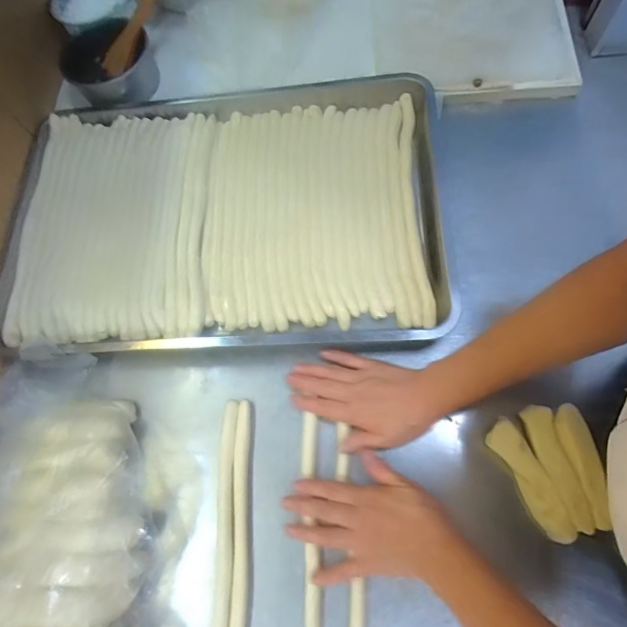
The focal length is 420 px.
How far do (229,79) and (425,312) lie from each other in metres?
0.477

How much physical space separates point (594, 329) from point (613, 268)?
0.050 metres

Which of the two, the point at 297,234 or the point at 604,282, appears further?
the point at 297,234

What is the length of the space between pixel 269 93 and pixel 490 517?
63.9 cm

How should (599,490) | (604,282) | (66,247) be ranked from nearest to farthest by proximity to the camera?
(604,282) → (599,490) → (66,247)

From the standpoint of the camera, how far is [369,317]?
522 millimetres

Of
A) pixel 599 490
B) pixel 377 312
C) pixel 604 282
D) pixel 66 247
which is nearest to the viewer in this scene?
pixel 604 282

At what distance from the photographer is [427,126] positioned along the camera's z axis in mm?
615

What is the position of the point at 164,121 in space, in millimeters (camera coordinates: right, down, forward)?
(-218, -281, 631)

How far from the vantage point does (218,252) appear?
55.8cm

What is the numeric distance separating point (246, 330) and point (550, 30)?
763 millimetres

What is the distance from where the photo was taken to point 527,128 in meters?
0.624

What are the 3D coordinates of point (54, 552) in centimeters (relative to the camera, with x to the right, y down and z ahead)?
(-24.8, 22.9, 40.4)

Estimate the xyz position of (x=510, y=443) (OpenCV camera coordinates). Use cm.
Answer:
(20.4, 13.5, 43.5)

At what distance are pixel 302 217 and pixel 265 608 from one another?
44.5cm

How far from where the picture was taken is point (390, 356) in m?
0.513

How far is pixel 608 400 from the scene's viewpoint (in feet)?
1.542

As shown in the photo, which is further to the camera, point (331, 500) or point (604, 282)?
point (331, 500)

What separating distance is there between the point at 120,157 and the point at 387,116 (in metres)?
0.387

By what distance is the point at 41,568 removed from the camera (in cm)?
39.9

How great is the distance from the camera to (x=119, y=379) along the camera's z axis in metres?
0.527

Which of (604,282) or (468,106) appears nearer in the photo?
(604,282)

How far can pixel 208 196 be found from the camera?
1.895 feet
